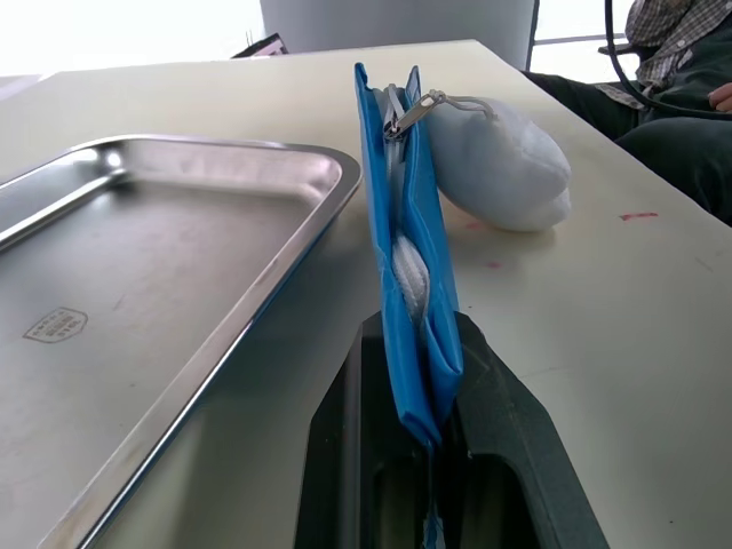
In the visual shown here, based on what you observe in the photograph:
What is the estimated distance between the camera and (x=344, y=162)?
25.4 centimetres

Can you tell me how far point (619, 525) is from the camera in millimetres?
119

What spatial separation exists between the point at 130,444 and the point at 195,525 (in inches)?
1.26

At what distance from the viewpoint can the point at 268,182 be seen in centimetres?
28.4

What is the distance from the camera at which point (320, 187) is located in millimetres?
266

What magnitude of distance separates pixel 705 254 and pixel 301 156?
0.701 feet

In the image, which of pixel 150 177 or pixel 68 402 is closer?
pixel 68 402

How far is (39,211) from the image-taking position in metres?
0.275

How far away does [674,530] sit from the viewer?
117 millimetres

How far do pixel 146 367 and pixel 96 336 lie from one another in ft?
0.116

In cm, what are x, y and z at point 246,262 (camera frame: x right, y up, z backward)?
(-6.1, 0.7, -23.2)

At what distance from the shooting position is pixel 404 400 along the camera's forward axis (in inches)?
2.48

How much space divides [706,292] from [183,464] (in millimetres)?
213

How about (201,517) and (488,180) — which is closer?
(201,517)

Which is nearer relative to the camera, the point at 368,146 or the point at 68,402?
the point at 368,146

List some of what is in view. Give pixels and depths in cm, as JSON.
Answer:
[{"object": "pack", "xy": [403, 263], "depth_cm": 8.3}]

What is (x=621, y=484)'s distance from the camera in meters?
0.128

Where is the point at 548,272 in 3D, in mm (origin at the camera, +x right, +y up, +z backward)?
(84, 1, -205)
